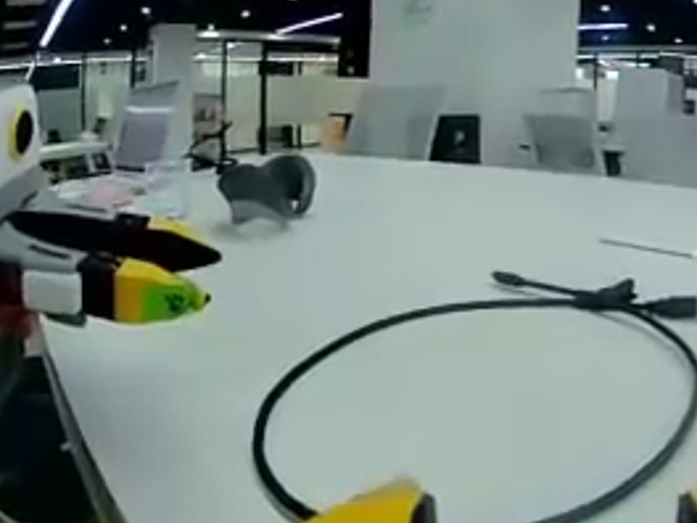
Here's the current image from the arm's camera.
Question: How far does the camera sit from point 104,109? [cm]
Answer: about 716.9 cm

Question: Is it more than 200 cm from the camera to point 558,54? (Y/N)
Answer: Y

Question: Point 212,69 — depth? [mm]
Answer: about 7403 mm

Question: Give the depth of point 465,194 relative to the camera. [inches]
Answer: about 40.0 in

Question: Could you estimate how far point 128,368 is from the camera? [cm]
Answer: about 36.1 cm

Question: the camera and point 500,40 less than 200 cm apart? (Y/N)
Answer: N

